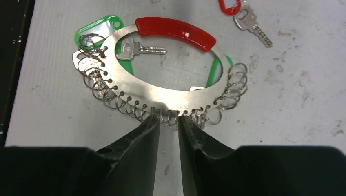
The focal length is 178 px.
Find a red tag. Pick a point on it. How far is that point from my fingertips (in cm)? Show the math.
Where the fingertips would meet: at (167, 119), depth ≈ 14.9 cm
Red tag: at (228, 12), depth ≈ 18.6 cm
Forward = object depth - fingertip depth = 18.6 - 14.9 = 3.7 cm
Right of the fingertips ≈ 6.3 cm
Down from the fingertips ≈ -10.8 cm
Distance = sqrt(forward^2 + right^2 + down^2) = sqrt(3.7^2 + 6.3^2 + (-10.8)^2) = 13.0 cm
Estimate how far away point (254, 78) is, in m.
0.194
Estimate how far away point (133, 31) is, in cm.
17.4
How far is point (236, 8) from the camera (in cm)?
18.8
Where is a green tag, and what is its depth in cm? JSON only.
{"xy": [96, 30], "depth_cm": 17.1}
